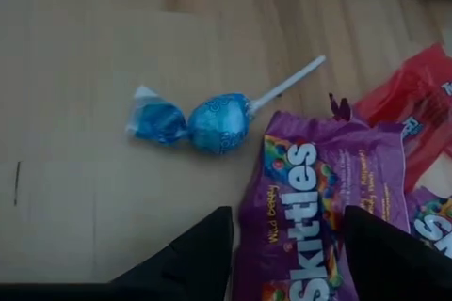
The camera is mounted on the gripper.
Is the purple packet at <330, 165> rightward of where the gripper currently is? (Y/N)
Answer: Y
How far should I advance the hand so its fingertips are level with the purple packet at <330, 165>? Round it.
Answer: Estimated 1 centimeter.
